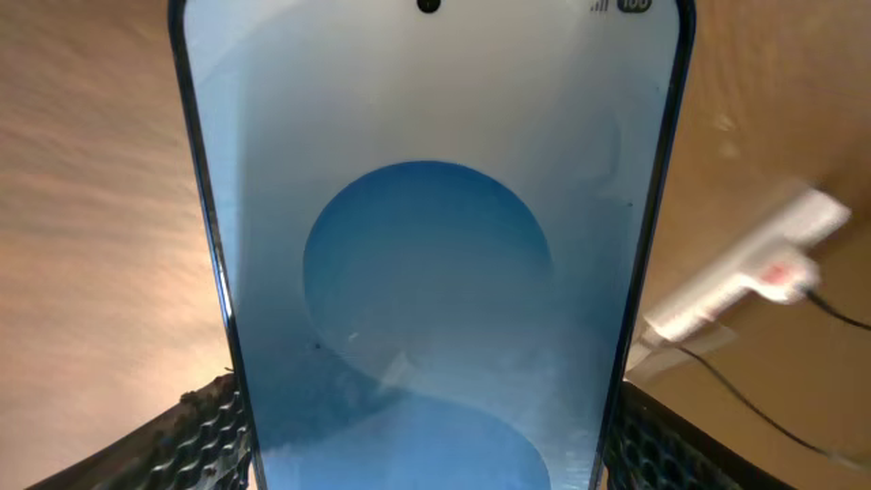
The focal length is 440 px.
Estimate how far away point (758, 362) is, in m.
0.536
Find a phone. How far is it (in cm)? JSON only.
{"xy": [430, 135], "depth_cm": 6.9}
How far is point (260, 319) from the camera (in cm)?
8.1
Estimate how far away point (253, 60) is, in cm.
6.5
